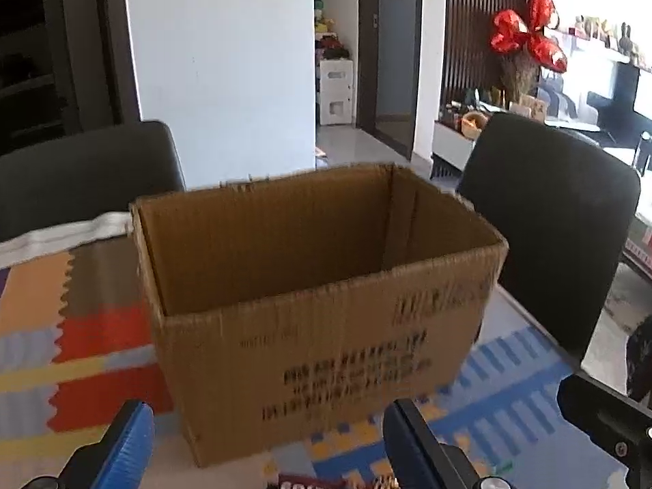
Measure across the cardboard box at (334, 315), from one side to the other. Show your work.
Actual span ≈ 20.0 cm
Edges: (306, 172), (355, 418)
Apparent span = √((355 − 306)² + (418 − 172)²) = 251 px
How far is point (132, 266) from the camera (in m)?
0.514
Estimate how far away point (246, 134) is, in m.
1.362
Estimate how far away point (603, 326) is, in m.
1.366
